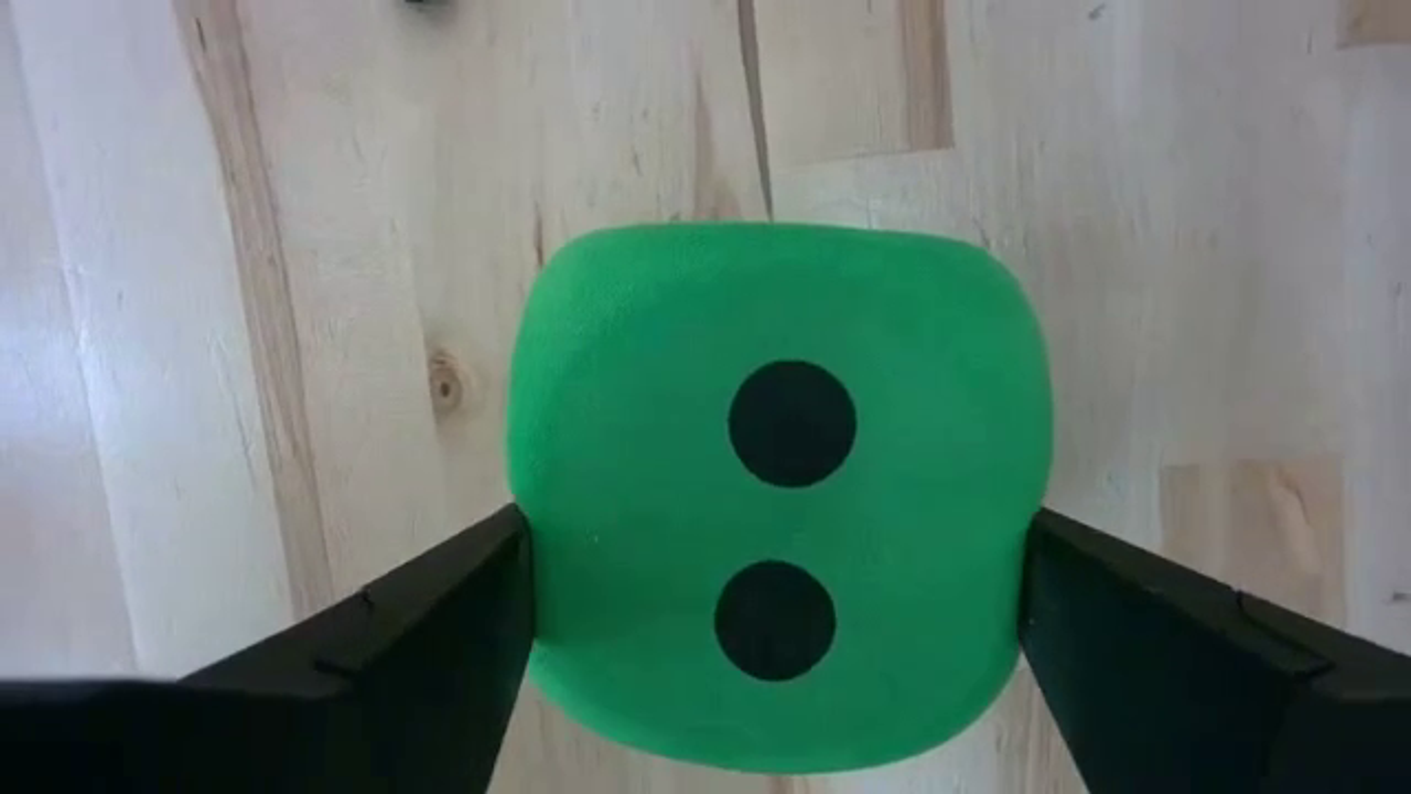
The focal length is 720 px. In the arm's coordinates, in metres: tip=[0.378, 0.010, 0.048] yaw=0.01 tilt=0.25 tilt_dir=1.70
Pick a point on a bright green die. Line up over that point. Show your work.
Bright green die: pixel (770, 486)
Spot straight below the gripper: (778, 527)
Gap right in the image ~ -0.002 m
Gap up in the image ~ 0.010 m
Image right, in the arm's axes = (cos(yaw), sin(yaw)) = (cos(0.01), sin(0.01)) = (1.000, 0.010)
Image up, in the arm's axes = (-sin(yaw), cos(yaw)) = (-0.010, 1.000)
Move = gap right * image right + gap up * image up = -0.002 * (1.000, 0.010) + 0.010 * (-0.010, 1.000) = (-0.002, 0.010) m
New position = tip + move = (0.378, 0.010) + (-0.002, 0.010) = (0.376, 0.020) m
Distance to move = sqrt((-0.002)**2 + 0.010**2) = 0.010 m
Lined up before moving (within 0.02 m)? 0.010 < 0.02, so yes
